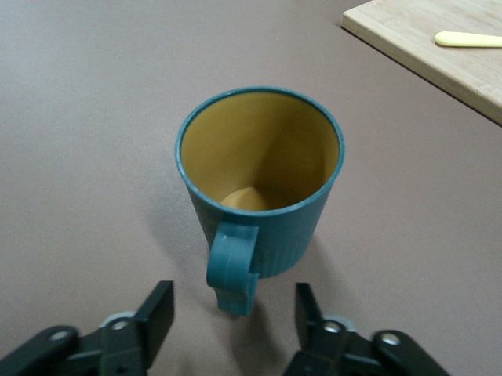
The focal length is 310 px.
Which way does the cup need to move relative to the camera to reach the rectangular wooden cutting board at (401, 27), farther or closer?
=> Farther.
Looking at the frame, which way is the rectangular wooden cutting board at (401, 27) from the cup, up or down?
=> Up.
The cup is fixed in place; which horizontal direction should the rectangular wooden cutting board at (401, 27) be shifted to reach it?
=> Left.
